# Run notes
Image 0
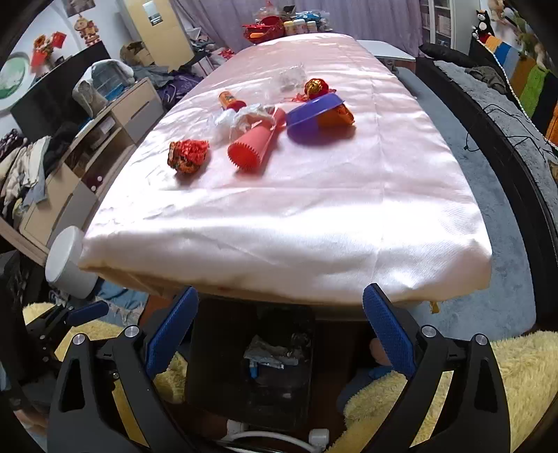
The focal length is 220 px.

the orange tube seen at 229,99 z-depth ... 29 centimeters
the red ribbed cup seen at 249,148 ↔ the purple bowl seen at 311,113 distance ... 7 centimeters
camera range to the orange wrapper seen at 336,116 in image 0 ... 20 centimeters
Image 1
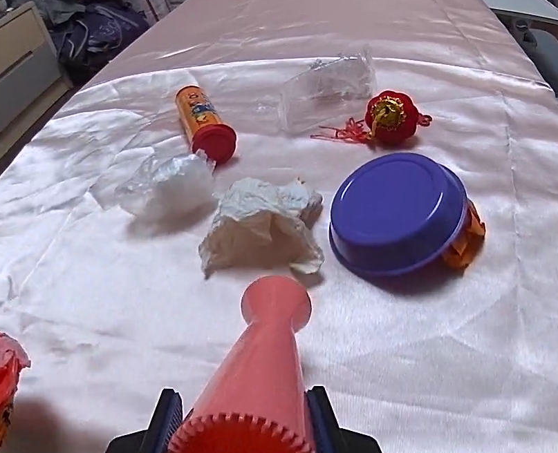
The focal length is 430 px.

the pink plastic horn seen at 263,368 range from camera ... 11 centimeters
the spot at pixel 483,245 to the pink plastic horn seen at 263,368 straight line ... 16 centimeters
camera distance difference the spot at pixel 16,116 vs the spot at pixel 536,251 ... 122 centimeters
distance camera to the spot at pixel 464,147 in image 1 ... 27 centimeters
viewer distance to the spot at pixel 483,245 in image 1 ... 21 centimeters
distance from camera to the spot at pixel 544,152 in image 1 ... 26 centimeters
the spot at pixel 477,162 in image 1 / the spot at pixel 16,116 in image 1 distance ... 169 centimeters
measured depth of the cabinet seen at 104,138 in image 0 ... 104 centimeters
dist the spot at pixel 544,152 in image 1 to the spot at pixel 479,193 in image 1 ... 8 centimeters
